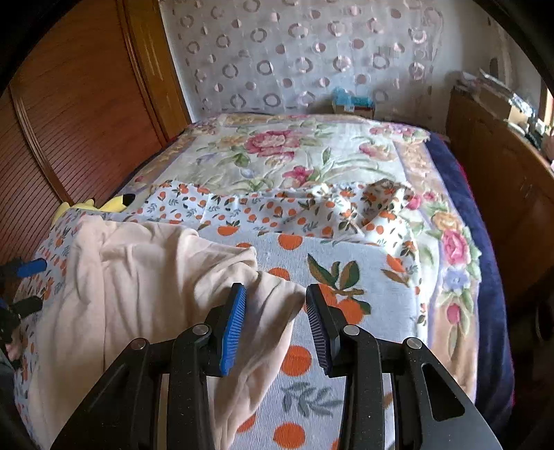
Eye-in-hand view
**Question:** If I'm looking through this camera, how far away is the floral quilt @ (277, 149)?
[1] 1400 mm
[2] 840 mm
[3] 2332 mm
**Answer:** [2]

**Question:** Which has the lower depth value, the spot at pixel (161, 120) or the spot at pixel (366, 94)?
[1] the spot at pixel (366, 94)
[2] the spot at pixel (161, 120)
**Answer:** [2]

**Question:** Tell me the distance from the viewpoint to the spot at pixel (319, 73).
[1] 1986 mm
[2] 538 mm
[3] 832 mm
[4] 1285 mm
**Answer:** [4]

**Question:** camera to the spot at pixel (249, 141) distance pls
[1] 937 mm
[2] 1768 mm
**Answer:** [1]

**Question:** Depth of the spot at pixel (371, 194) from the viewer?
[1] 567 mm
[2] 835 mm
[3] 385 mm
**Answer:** [1]

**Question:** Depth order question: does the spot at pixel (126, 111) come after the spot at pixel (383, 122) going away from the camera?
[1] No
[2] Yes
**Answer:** [1]

